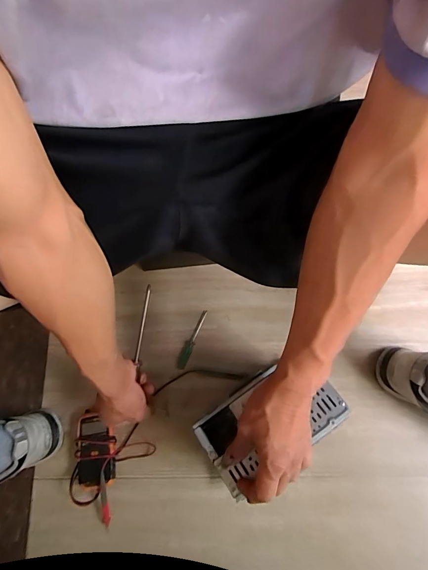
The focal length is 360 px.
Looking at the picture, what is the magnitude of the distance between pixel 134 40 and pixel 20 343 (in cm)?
58.7

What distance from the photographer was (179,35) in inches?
10.94

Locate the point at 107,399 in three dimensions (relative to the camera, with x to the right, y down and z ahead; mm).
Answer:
(-140, 150, 468)

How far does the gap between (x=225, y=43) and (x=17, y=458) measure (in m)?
0.59

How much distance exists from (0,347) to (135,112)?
0.55 m

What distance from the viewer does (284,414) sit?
374mm

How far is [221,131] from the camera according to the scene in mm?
329

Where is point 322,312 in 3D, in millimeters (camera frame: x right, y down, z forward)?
(100, 25, 330)

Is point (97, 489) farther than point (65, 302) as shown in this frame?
Yes

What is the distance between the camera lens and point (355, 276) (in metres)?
0.30

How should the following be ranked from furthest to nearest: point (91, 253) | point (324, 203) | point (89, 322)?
1. point (89, 322)
2. point (91, 253)
3. point (324, 203)

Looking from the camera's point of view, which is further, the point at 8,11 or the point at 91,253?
the point at 91,253

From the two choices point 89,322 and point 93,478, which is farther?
point 93,478

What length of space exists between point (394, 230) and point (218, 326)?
1.448 feet

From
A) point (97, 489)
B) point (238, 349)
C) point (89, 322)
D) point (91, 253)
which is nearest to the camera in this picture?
point (91, 253)

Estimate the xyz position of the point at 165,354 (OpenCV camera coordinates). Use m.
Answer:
(-0.090, 0.130, 0.665)

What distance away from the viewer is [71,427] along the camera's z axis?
622 millimetres

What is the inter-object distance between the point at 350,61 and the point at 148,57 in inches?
6.95

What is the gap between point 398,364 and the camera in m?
0.59

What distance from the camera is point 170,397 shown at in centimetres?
64.6

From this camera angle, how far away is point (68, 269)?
32.5 cm

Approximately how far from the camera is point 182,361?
0.67 meters

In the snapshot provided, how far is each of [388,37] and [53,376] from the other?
0.67 m
